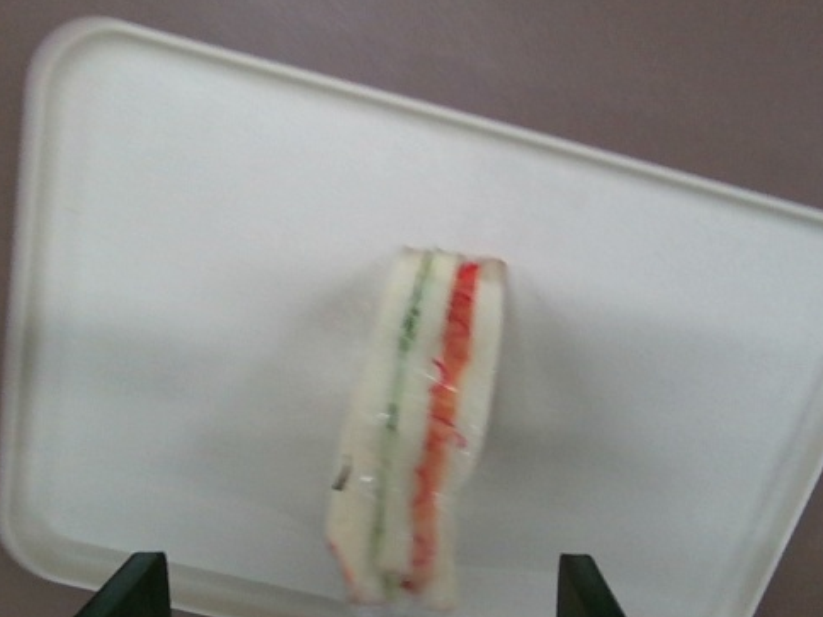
Are my fingertips within 0.2 meters of the sandwich located at (422, 429)? Answer yes or no. yes
Are my fingertips within 0.3 meters of the cream tray located at (177, 242)? Answer yes or no. yes
